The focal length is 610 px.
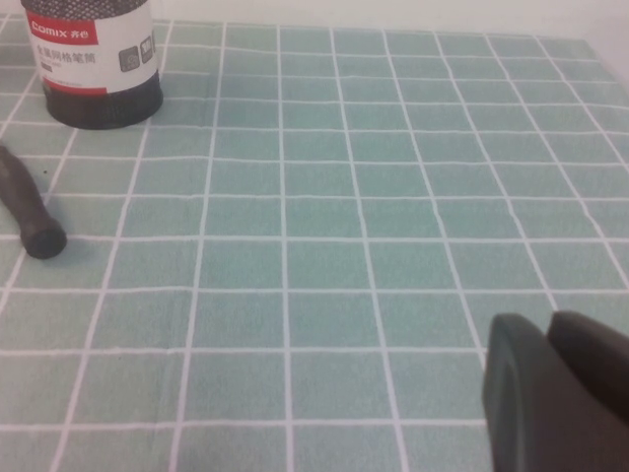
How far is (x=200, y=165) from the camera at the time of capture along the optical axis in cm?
43.0

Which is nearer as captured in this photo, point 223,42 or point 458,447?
point 458,447

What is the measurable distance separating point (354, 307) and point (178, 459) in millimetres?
127

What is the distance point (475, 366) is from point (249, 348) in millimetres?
118

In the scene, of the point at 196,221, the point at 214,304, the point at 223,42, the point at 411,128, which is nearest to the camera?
the point at 214,304

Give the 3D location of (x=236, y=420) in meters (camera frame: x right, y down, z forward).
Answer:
(-0.036, 0.085, 0.279)

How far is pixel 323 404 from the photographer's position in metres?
0.291

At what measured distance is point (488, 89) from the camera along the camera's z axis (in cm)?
56.9

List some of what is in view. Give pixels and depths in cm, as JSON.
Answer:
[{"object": "screwdriver handle", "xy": [23, 205], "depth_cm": 34.7}]

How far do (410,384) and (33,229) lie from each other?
8.56 inches

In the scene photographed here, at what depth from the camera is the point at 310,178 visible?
17.05 inches

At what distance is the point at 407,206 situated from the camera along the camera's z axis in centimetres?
41.9

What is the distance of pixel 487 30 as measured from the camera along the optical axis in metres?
0.673

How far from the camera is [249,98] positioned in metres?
0.514

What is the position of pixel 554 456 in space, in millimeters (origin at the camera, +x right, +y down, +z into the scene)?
(27, 25, 69)

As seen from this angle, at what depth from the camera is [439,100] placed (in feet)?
1.777

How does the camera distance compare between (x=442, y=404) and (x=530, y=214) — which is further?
(x=530, y=214)

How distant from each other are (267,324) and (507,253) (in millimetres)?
169
